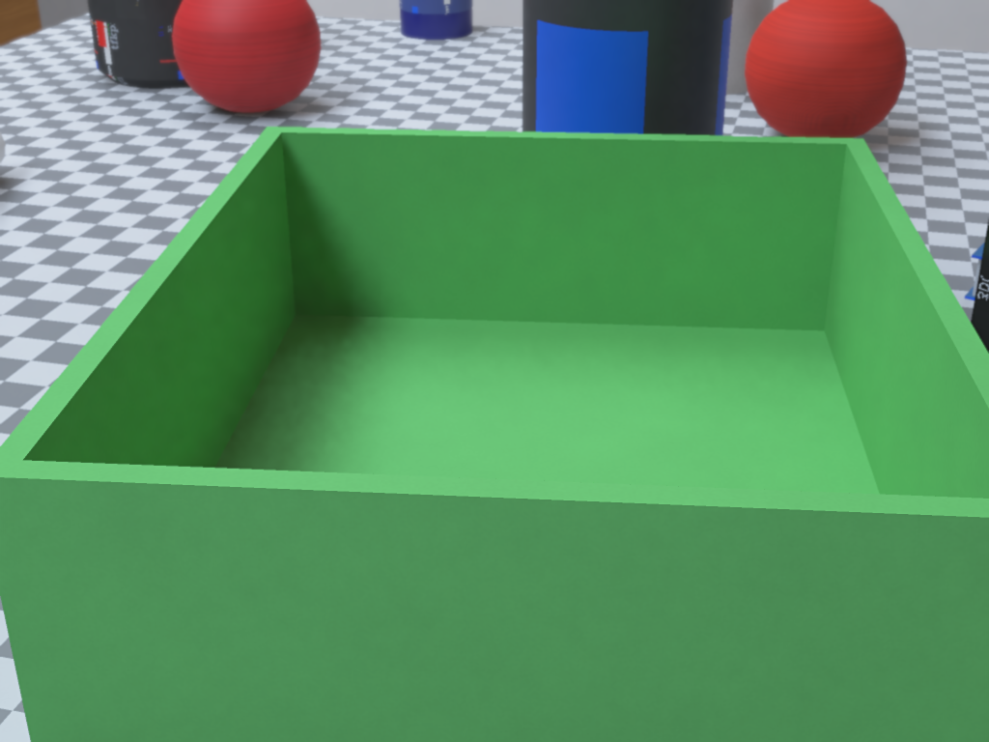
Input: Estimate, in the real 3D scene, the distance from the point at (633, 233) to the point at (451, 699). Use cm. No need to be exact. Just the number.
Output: 20
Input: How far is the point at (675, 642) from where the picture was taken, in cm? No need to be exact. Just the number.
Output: 22
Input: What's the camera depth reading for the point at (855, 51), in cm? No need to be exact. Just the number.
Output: 54
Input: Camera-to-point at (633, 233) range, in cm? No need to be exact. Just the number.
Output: 39
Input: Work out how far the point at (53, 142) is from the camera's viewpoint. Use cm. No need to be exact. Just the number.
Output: 59
